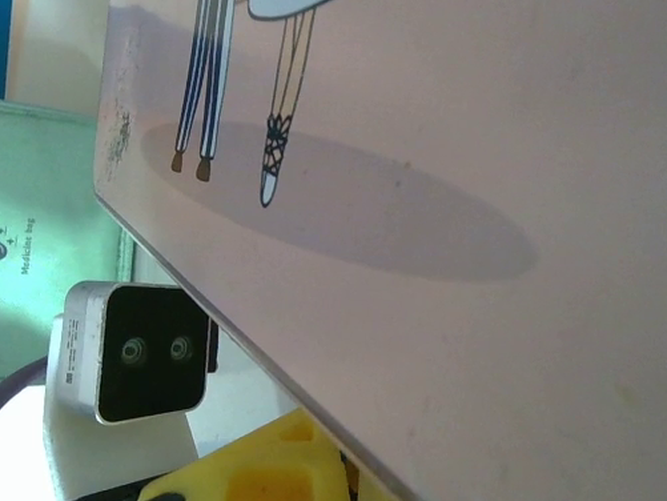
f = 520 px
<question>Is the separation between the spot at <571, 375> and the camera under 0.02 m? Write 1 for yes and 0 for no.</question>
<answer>0</answer>
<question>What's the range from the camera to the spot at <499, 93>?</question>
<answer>Depth: 0.046 m.</answer>
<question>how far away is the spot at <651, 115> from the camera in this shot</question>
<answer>I'd estimate 0.037 m.</answer>
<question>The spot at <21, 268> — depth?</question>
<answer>Roughly 0.478 m from the viewpoint.</answer>
